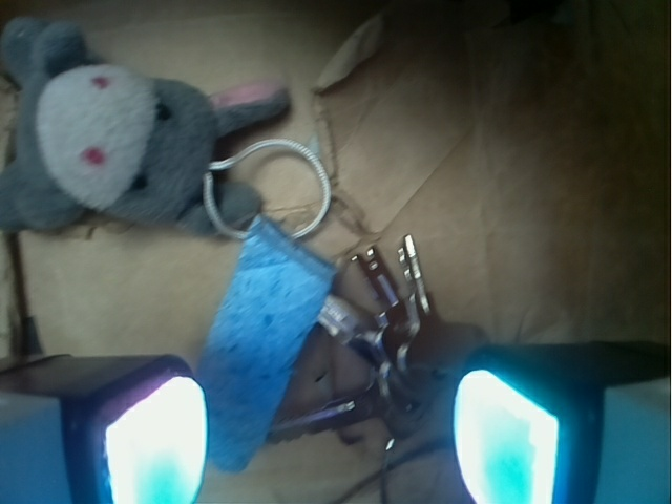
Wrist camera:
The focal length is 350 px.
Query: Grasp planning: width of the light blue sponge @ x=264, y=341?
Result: approx. 2.4 centimetres
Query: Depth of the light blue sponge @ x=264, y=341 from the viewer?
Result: approx. 9.5 centimetres
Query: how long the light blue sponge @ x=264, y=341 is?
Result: approx. 6.8 centimetres
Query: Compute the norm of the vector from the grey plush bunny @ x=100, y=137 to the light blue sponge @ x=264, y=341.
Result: approx. 6.3 centimetres
